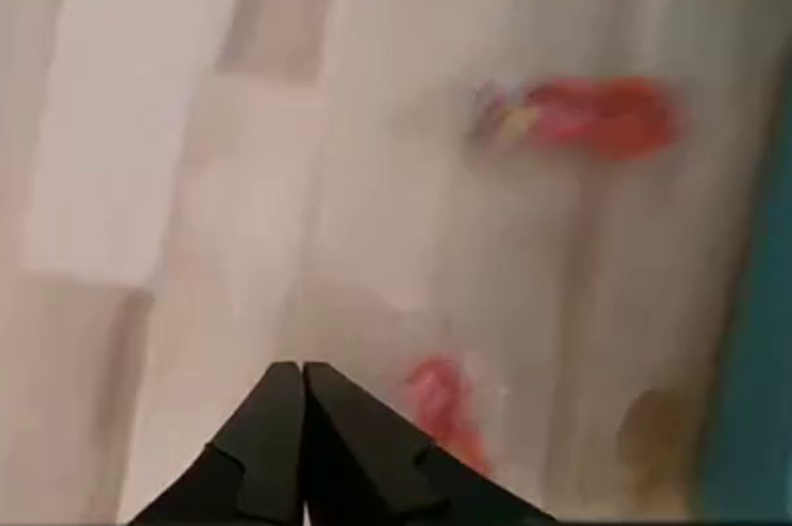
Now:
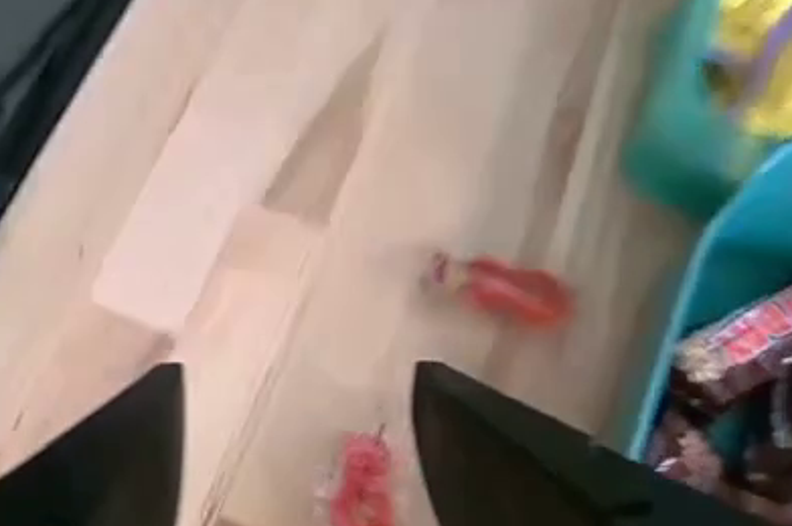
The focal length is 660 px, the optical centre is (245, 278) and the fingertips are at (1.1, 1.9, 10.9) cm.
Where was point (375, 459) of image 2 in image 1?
[450, 391]
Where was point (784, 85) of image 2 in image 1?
out of view
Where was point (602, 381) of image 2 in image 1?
[728, 216]
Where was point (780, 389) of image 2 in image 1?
out of view
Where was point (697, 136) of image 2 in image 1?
out of view
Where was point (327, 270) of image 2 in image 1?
[334, 145]
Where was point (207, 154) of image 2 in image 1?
[123, 6]
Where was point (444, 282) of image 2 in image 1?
[498, 131]
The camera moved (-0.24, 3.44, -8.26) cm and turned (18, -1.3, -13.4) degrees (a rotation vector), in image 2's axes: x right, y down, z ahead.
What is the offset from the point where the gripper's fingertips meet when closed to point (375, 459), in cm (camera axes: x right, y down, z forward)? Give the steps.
Match in image 1: (450, 391)
Lens distortion: small
Without the rotation = (450, 391) rotated by (-18, 1.3, 13.4) degrees = (431, 680)
Disparity in y = 680 - 459 = 221 px
Pixels from centre = 680 - 278 = 402 px
Depth = (focal length · move down - pixels from centre · move ahead) / disparity = (660 · 3.44 - 402 · (-8.26)) / 221 = (2270.4 - (-3320.52)) / 221 = 5590.92 / 221 = 25.3 cm
Right of the camera = (x - centre x) · depth / focal length = (375 - 245) · 25.3 / 660 = 5.0 cm
Down from the camera = (y - centre y) · depth / focal length = (459 - 278) · 25.3 / 660 = 6.9 cm
Offset = (right, down, depth) - fingertips = (5.0, 6.9, 25.3) - (1.1, 1.9, 10.9) = (3.9, 5.0, 14.4) cm
Is that point where the fingertips would close? no
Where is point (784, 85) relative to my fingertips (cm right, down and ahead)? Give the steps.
Match in image 1: out of view, so can't triangulate
Depth ≈ 25.9 cm
Right of the camera ≈ 21.4 cm
Down from the camera ≈ -7.7 cm
Offset = (right, down, depth) - fingertips = (21.4, -7.7, 25.9) - (1.1, 1.9, 10.9) = (20.3, -9.6, 15.0) cm
Is that point where the fingertips would close? no
